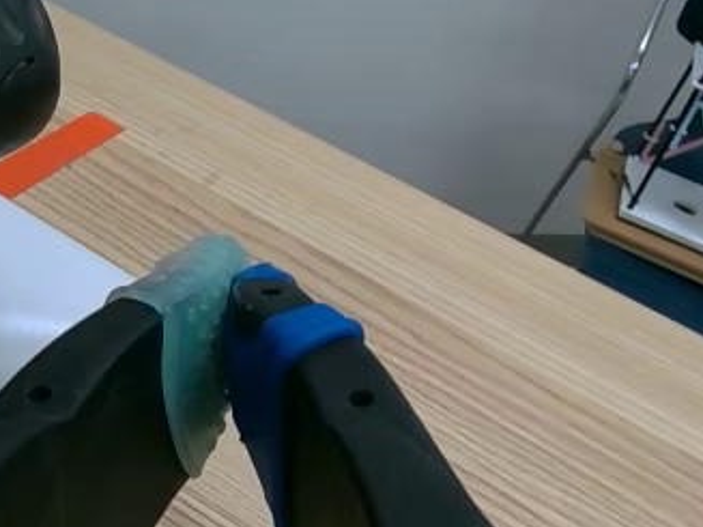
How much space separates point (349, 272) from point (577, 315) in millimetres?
100

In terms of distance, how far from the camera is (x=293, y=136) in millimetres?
411

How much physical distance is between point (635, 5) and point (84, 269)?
43.61 inches

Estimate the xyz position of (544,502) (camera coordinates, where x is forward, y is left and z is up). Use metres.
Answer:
(0.285, -0.065, -0.081)

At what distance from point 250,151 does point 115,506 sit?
306mm

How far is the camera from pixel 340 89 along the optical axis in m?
1.29

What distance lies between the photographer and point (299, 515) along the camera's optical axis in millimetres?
101

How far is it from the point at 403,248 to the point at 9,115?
0.22 metres

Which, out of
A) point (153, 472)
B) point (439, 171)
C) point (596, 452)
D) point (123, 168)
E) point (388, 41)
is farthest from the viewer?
point (439, 171)

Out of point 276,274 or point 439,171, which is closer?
point 276,274

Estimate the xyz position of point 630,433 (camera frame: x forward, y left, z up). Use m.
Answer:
(0.320, -0.105, -0.064)

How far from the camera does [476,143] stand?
4.342 ft

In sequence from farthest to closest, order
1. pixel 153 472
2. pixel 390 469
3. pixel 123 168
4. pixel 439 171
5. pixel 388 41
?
pixel 439 171 → pixel 388 41 → pixel 123 168 → pixel 153 472 → pixel 390 469

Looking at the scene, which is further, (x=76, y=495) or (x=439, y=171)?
(x=439, y=171)

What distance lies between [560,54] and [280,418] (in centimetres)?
120.9

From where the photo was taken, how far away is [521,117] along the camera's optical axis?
4.236 ft

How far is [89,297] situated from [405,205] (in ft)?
0.63

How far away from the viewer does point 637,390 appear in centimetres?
33.8

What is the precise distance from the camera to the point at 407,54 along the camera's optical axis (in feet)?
4.09

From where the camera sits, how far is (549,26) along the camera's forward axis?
120.5 centimetres

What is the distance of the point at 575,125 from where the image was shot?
1290 mm

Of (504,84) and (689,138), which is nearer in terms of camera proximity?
(689,138)

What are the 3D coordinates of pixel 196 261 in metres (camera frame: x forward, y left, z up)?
(0.119, 0.022, 0.000)
